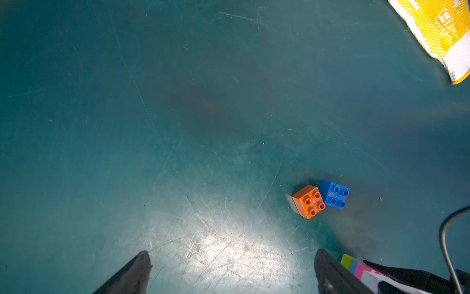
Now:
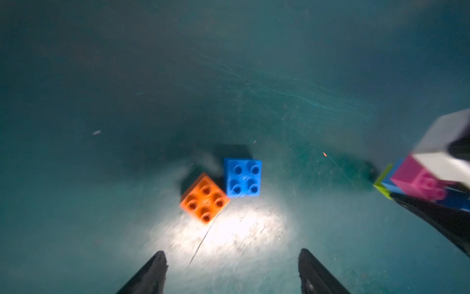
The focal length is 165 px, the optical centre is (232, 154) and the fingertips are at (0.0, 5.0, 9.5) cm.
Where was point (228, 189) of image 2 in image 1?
[326, 199]
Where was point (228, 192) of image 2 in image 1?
[326, 201]
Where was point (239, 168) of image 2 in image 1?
[337, 188]
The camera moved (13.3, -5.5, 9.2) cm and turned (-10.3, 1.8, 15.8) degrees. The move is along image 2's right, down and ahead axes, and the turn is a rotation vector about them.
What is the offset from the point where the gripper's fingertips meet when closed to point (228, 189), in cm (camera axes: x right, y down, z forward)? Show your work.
Match in image 1: (326, 199)
Lens distortion: small
Without the rotation = (326, 199) rotated by (10.3, -1.8, -15.8) degrees = (322, 143)
Shift in x = 322 - 228 = 94 px
Pixels from centre = 322 - 232 = 90 px
Depth = (focal length × move right - pixels from centre × move ahead) / shift = (165 × 13.3 - 90 × 9.2) / 94 = (2194.5 - 828) / 94 = 1366.5 / 94 = 14.5 cm
Right of the camera ≈ -0.4 cm
Down from the camera ≈ 2.9 cm
From the fingertips = (right, down, depth) - fingertips = (-0.4, 2.9, 14.5) - (0.0, 5.0, 9.5) = (-0.4, -2.1, 5.0) cm
Between the fingers? no
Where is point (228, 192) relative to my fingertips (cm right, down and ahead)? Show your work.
Match in image 1: (326, 201)
Lens distortion: small
Without the rotation = (326, 201) rotated by (10.3, -1.8, -15.8) degrees = (322, 145)
Shift in x = 322 - 228 = 94 px
Pixels from centre = 322 - 232 = 90 px
Depth = (focal length × move right - pixels from centre × move ahead) / shift = (165 × 13.3 - 90 × 9.2) / 94 = (2194.5 - 828) / 94 = 1366.5 / 94 = 14.5 cm
Right of the camera ≈ -0.3 cm
Down from the camera ≈ 3.1 cm
From the fingertips = (right, down, depth) - fingertips = (-0.3, 3.1, 14.5) - (0.0, 5.0, 9.5) = (-0.3, -1.9, 5.0) cm
Between the fingers? no
